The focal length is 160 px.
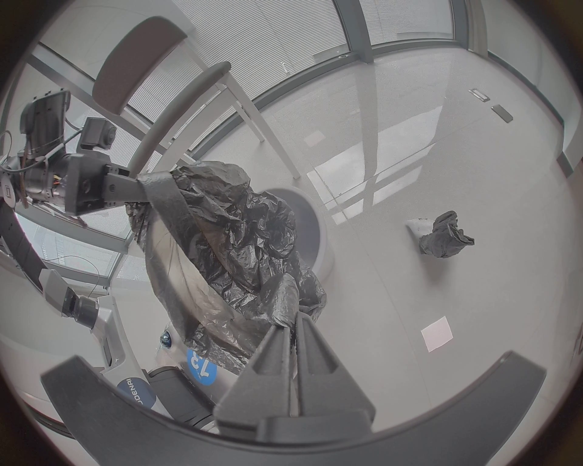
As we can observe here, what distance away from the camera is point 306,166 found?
0.595 metres

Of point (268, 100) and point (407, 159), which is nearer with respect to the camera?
point (407, 159)

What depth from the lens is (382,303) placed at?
1.182ft

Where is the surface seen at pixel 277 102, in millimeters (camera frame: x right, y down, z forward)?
(-91, -864, 853)

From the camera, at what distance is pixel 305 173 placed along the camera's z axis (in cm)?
58.7

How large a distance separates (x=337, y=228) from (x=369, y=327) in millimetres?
300

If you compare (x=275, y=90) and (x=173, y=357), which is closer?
(x=173, y=357)

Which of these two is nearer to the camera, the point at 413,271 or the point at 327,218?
the point at 413,271

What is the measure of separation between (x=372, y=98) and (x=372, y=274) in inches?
31.76

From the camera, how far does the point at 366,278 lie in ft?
1.305

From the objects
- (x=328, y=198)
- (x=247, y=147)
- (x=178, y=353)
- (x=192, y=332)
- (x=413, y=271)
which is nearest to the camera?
(x=192, y=332)

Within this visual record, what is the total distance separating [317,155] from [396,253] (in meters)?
0.463

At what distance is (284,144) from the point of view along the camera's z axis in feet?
2.256

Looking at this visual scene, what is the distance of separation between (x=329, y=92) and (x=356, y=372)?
48.89 inches

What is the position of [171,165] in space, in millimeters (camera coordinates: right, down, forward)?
(-303, -173, 318)

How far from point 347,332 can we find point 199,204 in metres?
0.454

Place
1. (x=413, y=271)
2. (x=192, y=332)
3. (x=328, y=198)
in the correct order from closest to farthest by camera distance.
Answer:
(x=192, y=332)
(x=413, y=271)
(x=328, y=198)

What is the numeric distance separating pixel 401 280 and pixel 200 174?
0.478 metres

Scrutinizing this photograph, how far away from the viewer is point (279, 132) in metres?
0.737

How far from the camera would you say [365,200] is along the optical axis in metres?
0.461

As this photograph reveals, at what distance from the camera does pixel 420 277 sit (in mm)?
336

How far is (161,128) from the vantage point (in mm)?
236

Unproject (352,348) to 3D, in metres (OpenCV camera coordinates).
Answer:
(0.167, 0.315, 0.354)
